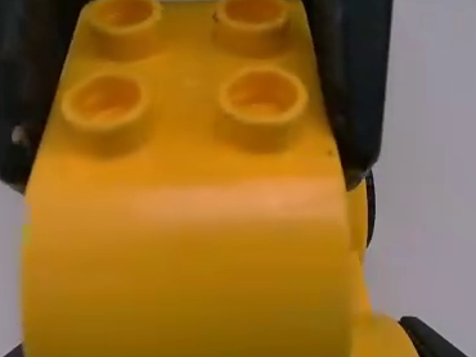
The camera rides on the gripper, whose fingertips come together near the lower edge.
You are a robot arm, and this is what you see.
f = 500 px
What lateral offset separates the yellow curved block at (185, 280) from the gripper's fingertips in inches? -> 0.2 inches to the left
